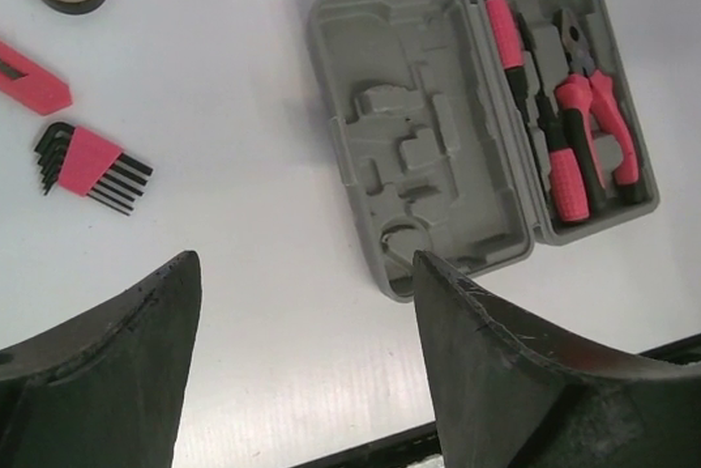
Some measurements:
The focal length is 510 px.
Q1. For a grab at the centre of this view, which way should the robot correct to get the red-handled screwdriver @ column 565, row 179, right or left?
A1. Right

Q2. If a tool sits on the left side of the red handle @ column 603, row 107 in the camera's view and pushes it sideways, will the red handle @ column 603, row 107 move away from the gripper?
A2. Yes

